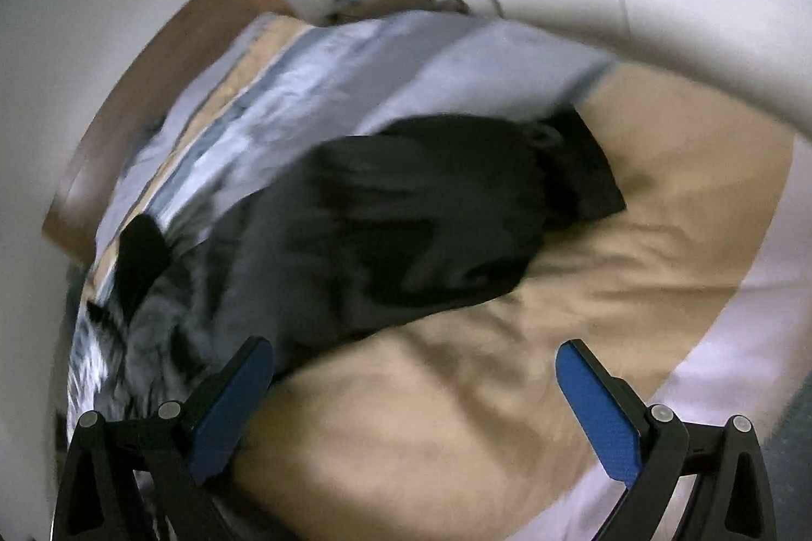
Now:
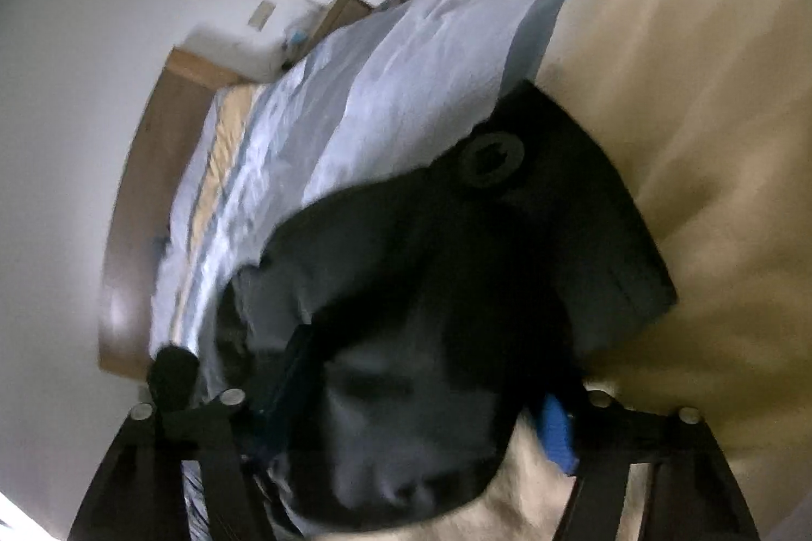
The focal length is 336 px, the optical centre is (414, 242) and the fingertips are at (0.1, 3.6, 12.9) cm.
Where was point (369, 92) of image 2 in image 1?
[449, 69]
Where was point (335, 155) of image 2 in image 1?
[406, 102]
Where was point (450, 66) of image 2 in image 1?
[519, 76]
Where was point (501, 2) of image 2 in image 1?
[566, 53]
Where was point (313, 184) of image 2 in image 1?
[374, 116]
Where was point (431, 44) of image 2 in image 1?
[508, 57]
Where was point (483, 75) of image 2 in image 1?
[543, 91]
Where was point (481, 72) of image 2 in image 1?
[543, 89]
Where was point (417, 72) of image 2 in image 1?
[493, 70]
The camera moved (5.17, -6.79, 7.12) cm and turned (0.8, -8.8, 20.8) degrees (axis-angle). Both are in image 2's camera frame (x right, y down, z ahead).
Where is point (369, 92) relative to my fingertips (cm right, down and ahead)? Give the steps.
Match in image 1: (449, 69)
Lens distortion: significant, but it mostly cancels in the depth
With the camera's turn undone = (449, 69) rotated by (-0.8, 8.8, -20.8) degrees = (437, 62)
Shift in x = 437 - 369 = 68 px
Pixels from centre = 437 - 414 = 23 px
Depth = (focal length * move right - pixels from centre * move ahead) / shift = (336 * 5.17 - 23 * 7.12) / 68 = (1737.12 - 163.76) / 68 = 1573.36 / 68 = 23.1 cm
Right of the camera ≈ -3.4 cm
Down from the camera ≈ -11.3 cm
From the fingertips = (right, down, depth) - fingertips = (-3.4, -11.3, 23.1) - (0.1, 3.6, 12.9) = (-3.5, -14.9, 10.2) cm
Would closing now pinch that exact spot? no
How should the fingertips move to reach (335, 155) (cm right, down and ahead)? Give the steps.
Match in image 1: (406, 102)
Lens distortion: small
With the camera's turn undone = (406, 102) rotated by (-0.8, 8.8, -20.8) degrees = (408, 110)
Shift in x = 408 - 335 = 73 px
Pixels from centre = 408 - 414 = -6 px
Depth = (focal length * move right - pixels from centre * move ahead) / shift = (336 * 5.17 - (-6) * 7.12) / 73 = (1737.12 - (-42.72)) / 73 = 1779.84 / 73 = 24.4 cm
Right of the camera ≈ -6.0 cm
Down from the camera ≈ -6.6 cm
From the fingertips = (right, down, depth) - fingertips = (-6.0, -6.6, 24.4) - (0.1, 3.6, 12.9) = (-6.1, -10.2, 11.5) cm
Would closing now pinch that exact spot? no
